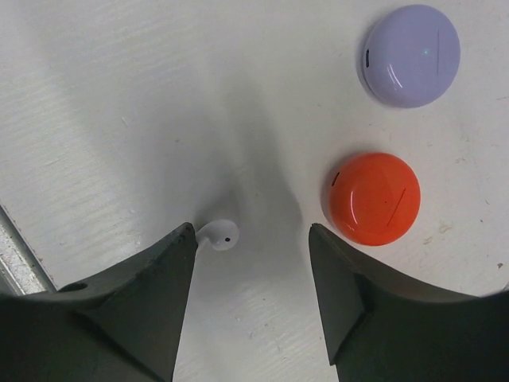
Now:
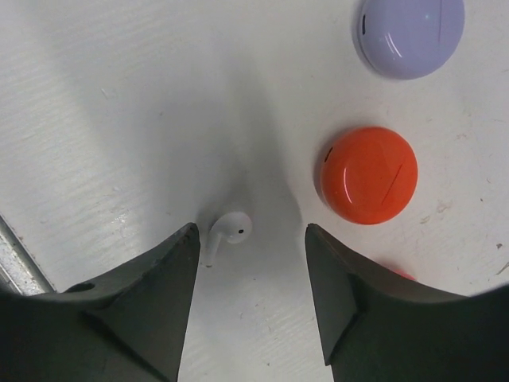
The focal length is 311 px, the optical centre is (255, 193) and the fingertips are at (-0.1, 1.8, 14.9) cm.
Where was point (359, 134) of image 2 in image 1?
[363, 159]
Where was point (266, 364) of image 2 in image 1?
out of view
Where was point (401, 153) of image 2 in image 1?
[404, 177]
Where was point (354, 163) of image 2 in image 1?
[360, 187]
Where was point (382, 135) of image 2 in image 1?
[386, 161]
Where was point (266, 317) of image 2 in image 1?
[274, 335]
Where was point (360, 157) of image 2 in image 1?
[366, 181]
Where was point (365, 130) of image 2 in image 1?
[369, 156]
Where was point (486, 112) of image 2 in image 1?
[483, 138]
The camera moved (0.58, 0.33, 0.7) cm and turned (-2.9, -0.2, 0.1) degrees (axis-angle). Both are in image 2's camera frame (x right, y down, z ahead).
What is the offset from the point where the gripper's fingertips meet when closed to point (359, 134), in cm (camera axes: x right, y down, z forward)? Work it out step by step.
Match in image 1: (363, 159)
Lens distortion: small
Without the rotation = (363, 159) rotated by (2.9, 0.2, -0.1) degrees = (365, 143)
Disparity in y = 143 - 134 = 9 px, too small to triangulate
Depth by eye ≈ 14.8 cm
Right of the camera = (x - centre x) * depth / focal length = (359 - 255) * 14.8 / 311 = 4.9 cm
Down from the camera = (y - centre y) * depth / focal length = (134 - 193) * 14.8 / 311 = -2.8 cm
From the fingertips = (right, down, depth) - fingertips = (4.9, -2.8, 14.8) - (-0.1, 1.8, 14.9) = (5.0, -4.6, -0.1) cm
Is that point where the fingertips would close? no
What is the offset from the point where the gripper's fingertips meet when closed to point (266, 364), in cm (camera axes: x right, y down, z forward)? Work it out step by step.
Match in image 1: out of view, so can't triangulate
Depth by eye ≈ 17.4 cm
Right of the camera = (x - centre x) * depth / focal length = (266 - 255) * 17.4 / 311 = 0.6 cm
Down from the camera = (y - centre y) * depth / focal length = (364 - 193) * 17.4 / 311 = 9.6 cm
From the fingertips = (right, down, depth) - fingertips = (0.6, 9.6, 17.4) - (-0.1, 1.8, 14.9) = (0.7, 7.8, 2.5) cm
Is that point where the fingertips would close? no
